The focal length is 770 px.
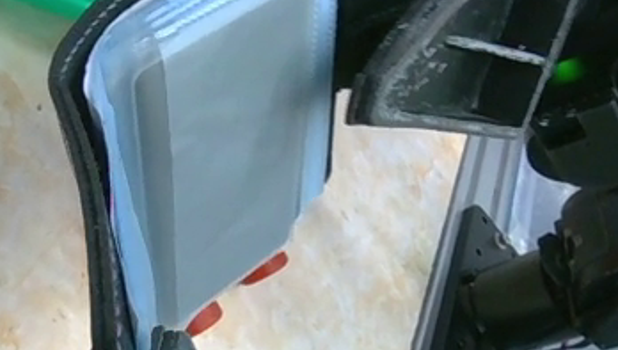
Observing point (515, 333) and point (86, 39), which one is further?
point (515, 333)

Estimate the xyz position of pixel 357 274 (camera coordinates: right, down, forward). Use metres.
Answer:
(0.027, 0.062, 0.486)

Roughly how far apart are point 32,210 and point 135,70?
185mm

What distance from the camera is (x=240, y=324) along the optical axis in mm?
383

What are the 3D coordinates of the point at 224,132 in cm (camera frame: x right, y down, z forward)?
(-1.9, -0.9, 17.2)

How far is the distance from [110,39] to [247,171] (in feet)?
0.160

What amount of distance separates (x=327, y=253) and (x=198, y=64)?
31.8 cm

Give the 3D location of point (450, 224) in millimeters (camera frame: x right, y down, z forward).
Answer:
(101, 39, 608)

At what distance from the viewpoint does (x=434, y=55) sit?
220 mm

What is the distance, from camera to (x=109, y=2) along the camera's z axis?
150 millimetres

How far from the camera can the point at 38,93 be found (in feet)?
1.120

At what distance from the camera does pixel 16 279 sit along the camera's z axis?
0.951 ft

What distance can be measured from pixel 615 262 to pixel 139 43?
15.18 inches

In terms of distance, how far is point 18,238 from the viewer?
0.982 feet

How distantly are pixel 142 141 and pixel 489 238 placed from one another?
19.89 inches

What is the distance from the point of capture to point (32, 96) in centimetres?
33.8

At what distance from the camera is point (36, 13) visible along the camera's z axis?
36.2 cm

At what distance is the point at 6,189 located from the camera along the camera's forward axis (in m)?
0.305

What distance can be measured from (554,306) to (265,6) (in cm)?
39.7
